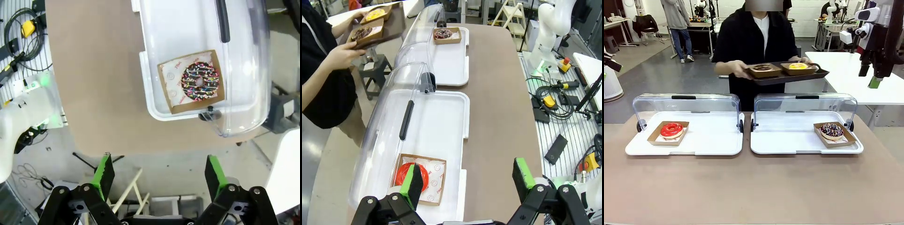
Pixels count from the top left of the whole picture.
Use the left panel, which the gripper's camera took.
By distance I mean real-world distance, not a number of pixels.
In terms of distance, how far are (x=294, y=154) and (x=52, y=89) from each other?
103.3cm

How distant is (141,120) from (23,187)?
269.4 cm

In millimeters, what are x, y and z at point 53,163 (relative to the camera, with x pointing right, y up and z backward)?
(-1116, -546, -1694)

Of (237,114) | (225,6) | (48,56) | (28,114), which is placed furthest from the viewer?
(48,56)

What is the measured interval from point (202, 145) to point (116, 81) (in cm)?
30.8

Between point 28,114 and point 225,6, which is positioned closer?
point 225,6

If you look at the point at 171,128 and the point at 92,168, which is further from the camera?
the point at 92,168

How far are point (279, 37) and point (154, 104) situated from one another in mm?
1473

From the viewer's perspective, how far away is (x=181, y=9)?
346mm

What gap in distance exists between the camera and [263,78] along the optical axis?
0.830ft

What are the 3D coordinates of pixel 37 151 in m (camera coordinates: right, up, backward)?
(-1.329, -0.412, -1.663)

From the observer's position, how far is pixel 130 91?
0.438 m

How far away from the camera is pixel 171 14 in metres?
0.352

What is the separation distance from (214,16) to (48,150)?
1.925m

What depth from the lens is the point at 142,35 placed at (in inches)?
15.08

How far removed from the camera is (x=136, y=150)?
50.4 centimetres

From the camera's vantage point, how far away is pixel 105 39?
1.278 ft

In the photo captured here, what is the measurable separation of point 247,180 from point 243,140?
1554 mm

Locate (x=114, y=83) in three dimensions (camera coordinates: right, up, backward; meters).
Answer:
(-0.094, 0.086, -0.431)

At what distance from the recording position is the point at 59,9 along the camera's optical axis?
35.4 centimetres

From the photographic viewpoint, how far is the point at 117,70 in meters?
0.418

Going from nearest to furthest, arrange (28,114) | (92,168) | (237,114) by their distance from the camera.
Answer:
1. (237,114)
2. (28,114)
3. (92,168)

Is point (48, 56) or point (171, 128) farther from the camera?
point (48, 56)
